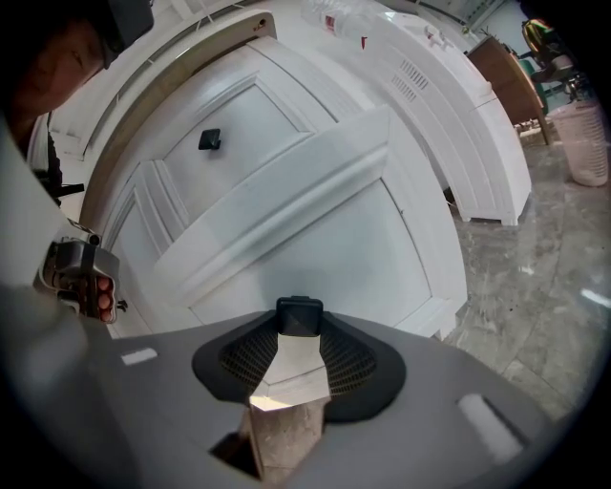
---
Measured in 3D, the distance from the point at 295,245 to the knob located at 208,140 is 18.1 cm.
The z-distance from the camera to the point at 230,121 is 16.1 cm.
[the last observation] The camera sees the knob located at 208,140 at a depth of 14.8 cm.
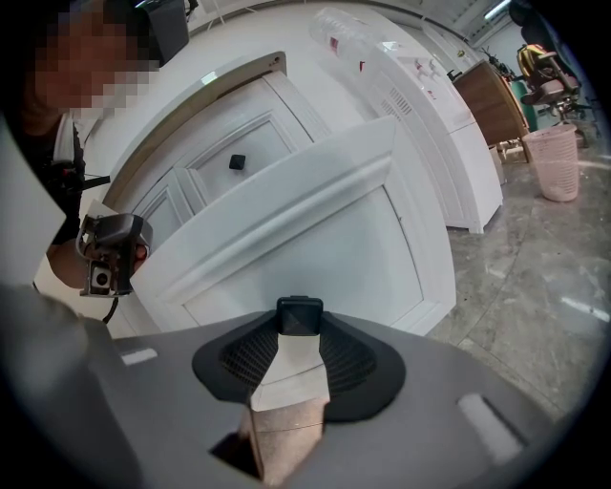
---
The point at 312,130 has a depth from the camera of 26.0 cm.
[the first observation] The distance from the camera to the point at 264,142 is 16.8 cm.
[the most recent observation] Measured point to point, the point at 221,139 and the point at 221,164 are 6.0 cm apart.
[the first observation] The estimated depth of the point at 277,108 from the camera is 15.9 cm.
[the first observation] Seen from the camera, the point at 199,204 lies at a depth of 17.6 cm.
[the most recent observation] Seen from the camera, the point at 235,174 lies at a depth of 26.4 cm.
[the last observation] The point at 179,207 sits 26.1 cm from the camera.
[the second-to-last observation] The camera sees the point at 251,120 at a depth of 16.1 cm.
